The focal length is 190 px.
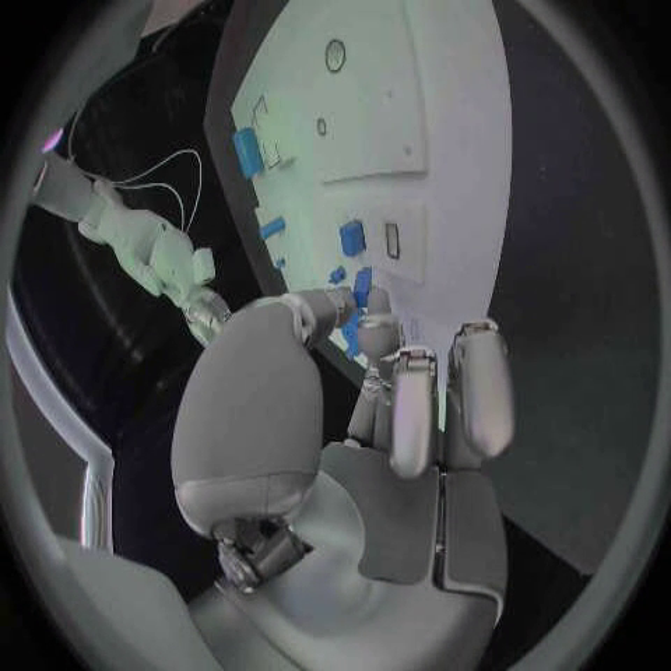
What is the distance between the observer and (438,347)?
0.549 feet

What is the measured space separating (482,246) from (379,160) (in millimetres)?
83

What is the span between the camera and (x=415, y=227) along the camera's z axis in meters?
0.118

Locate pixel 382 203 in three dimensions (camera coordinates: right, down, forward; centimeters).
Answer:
(3.2, -7.9, 12.7)

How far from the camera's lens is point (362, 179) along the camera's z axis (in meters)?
0.135

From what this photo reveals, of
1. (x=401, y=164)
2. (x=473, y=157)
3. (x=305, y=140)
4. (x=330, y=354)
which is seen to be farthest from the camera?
(x=330, y=354)

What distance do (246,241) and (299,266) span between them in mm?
403

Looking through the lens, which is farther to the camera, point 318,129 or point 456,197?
point 318,129

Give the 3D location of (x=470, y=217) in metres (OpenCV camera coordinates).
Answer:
(0.079, -0.057, 0.090)

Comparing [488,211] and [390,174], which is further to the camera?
[390,174]

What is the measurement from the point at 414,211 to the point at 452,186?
2.9cm

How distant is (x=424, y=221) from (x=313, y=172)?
124mm

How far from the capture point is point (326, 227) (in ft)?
0.651

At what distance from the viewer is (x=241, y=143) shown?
0.648 feet

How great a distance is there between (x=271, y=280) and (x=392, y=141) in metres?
0.522

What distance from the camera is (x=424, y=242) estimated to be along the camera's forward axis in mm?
121

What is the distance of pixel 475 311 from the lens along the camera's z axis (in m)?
0.118

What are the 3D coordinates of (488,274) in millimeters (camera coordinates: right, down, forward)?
(97, -32, 98)

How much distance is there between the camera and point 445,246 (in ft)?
0.374

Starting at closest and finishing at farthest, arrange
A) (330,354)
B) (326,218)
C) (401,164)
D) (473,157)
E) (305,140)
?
(473,157)
(401,164)
(305,140)
(326,218)
(330,354)

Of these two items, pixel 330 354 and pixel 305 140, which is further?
pixel 330 354

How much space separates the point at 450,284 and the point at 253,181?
0.356 metres

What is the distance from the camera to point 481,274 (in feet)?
0.336
